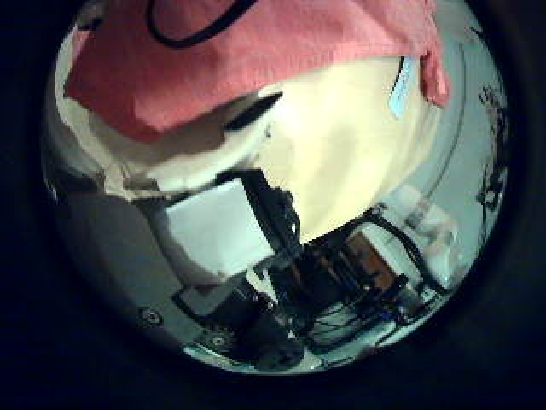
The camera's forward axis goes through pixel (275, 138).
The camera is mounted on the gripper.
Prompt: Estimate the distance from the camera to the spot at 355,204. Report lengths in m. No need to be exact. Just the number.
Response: 0.15

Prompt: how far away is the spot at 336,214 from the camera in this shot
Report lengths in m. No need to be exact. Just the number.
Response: 0.14

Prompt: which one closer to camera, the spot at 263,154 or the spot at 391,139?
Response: spot at 263,154

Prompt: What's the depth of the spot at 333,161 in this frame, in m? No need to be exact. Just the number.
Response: 0.10

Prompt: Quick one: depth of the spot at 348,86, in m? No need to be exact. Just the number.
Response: 0.07

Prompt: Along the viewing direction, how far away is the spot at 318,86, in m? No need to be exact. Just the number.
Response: 0.07

